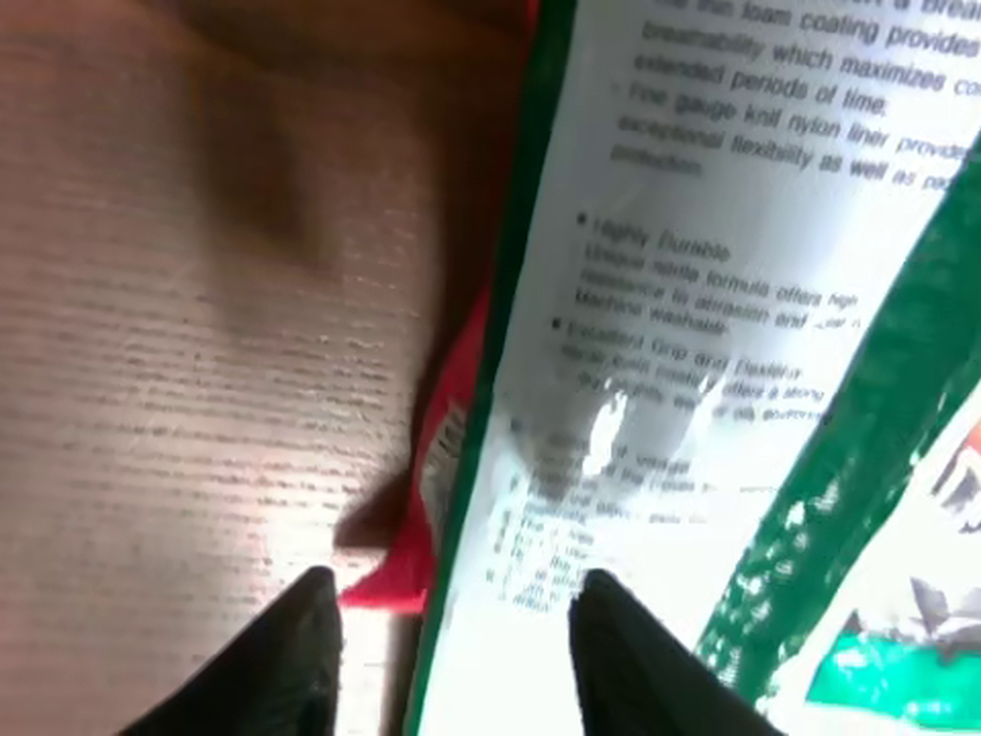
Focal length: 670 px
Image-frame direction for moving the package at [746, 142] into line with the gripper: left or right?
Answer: Left
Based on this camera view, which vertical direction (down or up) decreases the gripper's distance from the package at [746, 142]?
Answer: Up
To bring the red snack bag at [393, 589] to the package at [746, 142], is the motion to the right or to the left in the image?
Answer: Right
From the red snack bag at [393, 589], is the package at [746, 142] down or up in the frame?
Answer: Up
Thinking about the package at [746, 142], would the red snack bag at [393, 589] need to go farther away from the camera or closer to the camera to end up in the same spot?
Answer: Closer
